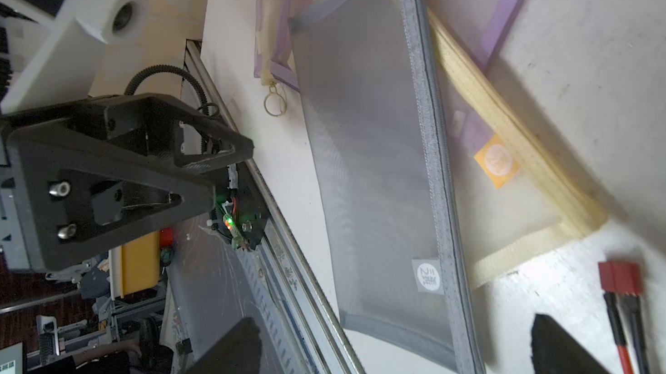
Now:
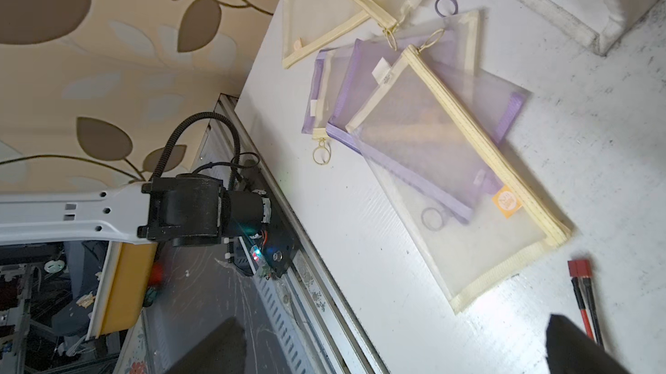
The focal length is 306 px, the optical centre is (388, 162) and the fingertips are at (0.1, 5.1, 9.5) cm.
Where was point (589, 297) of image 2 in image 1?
[636, 328]
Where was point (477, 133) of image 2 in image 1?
[450, 50]
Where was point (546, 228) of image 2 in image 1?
[560, 207]
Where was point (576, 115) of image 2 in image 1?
out of view
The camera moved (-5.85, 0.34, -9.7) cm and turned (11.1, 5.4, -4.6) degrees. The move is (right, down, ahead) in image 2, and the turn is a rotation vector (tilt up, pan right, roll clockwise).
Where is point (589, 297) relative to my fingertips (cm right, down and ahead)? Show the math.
Match in image 1: (636, 328)
Lens distortion: small
Corrected for the turn = (636, 328) rotated by (-11.1, -5.4, 4.6) degrees = (604, 419)
Parallax in y = 419 − 297 = 122 px
Pixels from centre = 419 − 162 = 257 px
Depth = (focal length × move down − pixels from centre × move ahead) ÷ parallax = (306 × 0.34 − 257 × (-9.7)) ÷ 122 = (104.04 − (-2492.9)) ÷ 122 = 2596.94 ÷ 122 = 21.3 cm
Right of the camera ≈ 14.1 cm
Down from the camera ≈ 8.7 cm
Offset = (right, down, depth) − fingertips = (14.1, 8.7, 21.3) − (0.1, 5.1, 9.5) = (14.0, 3.6, 11.8) cm
Between the fingers? no
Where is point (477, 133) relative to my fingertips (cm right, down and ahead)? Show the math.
Match in image 1: (450, 50)
Lens distortion: small
Corrected for the turn = (450, 50) rotated by (-11.1, -5.4, 4.6) degrees = (424, 118)
Parallax in x = 424 − 477 = -53 px
Pixels from centre = 424 − 388 = 36 px
Depth = (focal length × move right − pixels from centre × move ahead) ÷ parallax = (306 × (-5.85) − 36 × (-9.7)) ÷ (-53) = (-1790.1 − (-349.2)) ÷ (-53) = -1440.9 ÷ (-53) = 27.2 cm
Right of the camera ≈ 7.9 cm
Down from the camera ≈ -2.4 cm
Offset = (right, down, depth) − fingertips = (7.9, -2.4, 27.2) − (0.1, 5.1, 9.5) = (7.8, -7.5, 17.7) cm
Between the fingers? no
